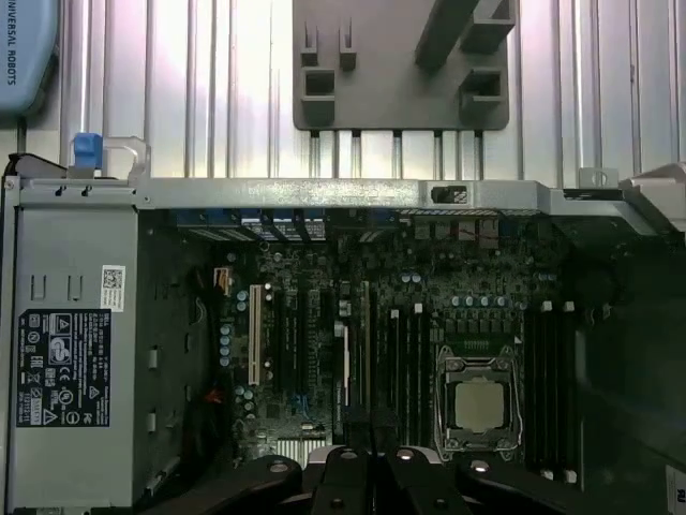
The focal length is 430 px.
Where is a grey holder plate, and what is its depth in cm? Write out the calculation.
Location: (358, 79)
Opposite edges: (294, 64), (506, 64)
Size in the image = 506 - 294 = 212 px
True size ~ 20.5 cm
Distance = focal length * true size / size in the image = 430 * 20.5 / 212 = 41.6 cm
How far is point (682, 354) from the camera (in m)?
0.262
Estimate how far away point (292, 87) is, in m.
0.408
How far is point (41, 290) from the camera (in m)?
0.231
